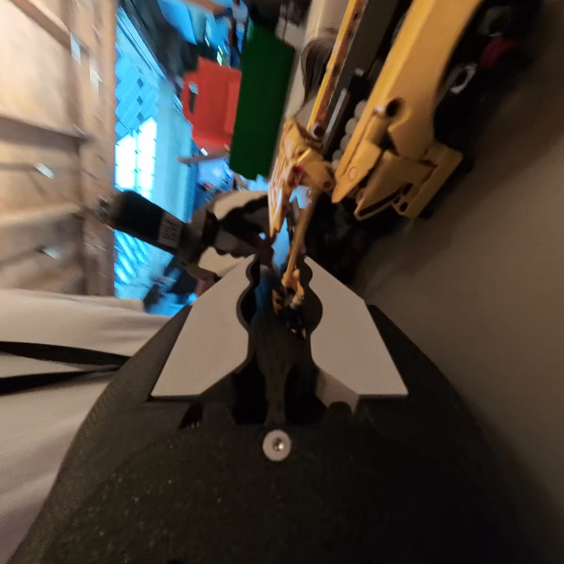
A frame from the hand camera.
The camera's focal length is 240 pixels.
Q: Depth check: is the spot at pixel (x=369, y=194) in front of the spot at pixel (x=290, y=242) from the camera's point of view? Return a boolean.
A: true
Q: Seen from the camera, which is farther off, the spot at pixel (x=67, y=155) or the spot at pixel (x=279, y=308)?
A: the spot at pixel (x=67, y=155)
Q: The spot at pixel (x=96, y=205) — depth? Answer in millimeters. Write numbers in words.
A: four thousand two hundred fifty-six millimetres
Q: How far back from the lens is the spot at pixel (x=90, y=300)? Answer in millimeters. Write numbers in words.
A: three hundred thirty-one millimetres
